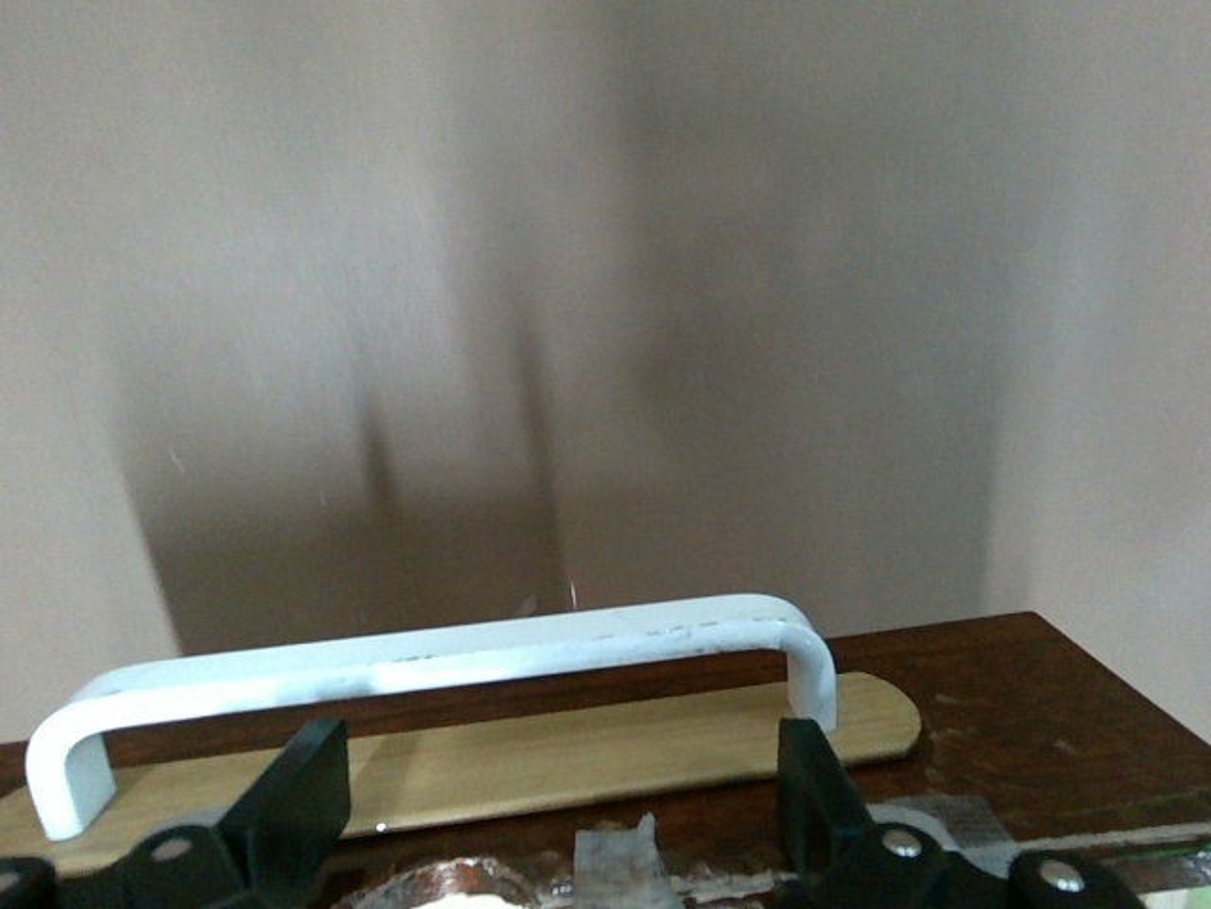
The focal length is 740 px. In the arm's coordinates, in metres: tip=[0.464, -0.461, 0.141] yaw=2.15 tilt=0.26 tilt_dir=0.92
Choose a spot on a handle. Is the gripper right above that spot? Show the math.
Handle: at (69, 775)
Where the gripper would land: (552, 494)
Offset right in the picture ≈ -0.112 m
Offset up in the picture ≈ -0.005 m
Picture right, in the arm's axes = (cos(yaw), sin(yaw)) = (cos(2.15), sin(2.15)) = (-0.547, 0.837)
Picture up, in the arm's axes = (-sin(yaw), cos(yaw)) = (-0.837, -0.547)
Move = offset right × picture right + offset up × picture up = -0.112 × (-0.547, 0.837) + (-0.005) × (-0.837, -0.547) = (0.065, -0.091) m
Goal = tip + move = (0.464, -0.461) + (0.065, -0.091) = (0.529, -0.552) m
Length of the move = √(0.065² + (-0.091)²) = 0.112 m
Lined up (within 0.02 m)? 0.112 ≥ 0.02, so no
